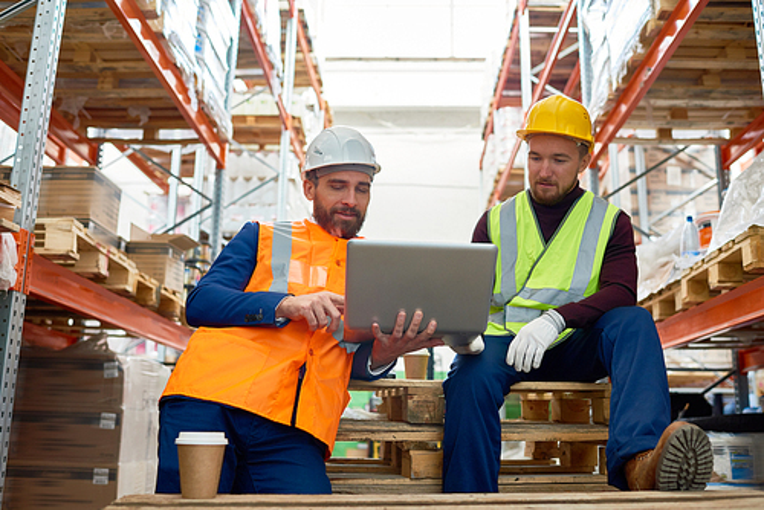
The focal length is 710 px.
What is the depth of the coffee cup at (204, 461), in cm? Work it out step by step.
Endpoints: (201, 431), (201, 499)
Real size: about 16.0 cm
Size in the image = 499 - 431 = 68 px
Distance from the camera = focal length * real size / size in the image = 710 * 16.0 / 68 = 167.1 cm
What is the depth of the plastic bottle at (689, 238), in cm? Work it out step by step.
Endpoints: (689, 215), (689, 265)
Real size: about 34.4 cm
Size in the image = 265 - 215 = 50 px
Distance from the camera = focal length * real size / size in the image = 710 * 34.4 / 50 = 488.5 cm
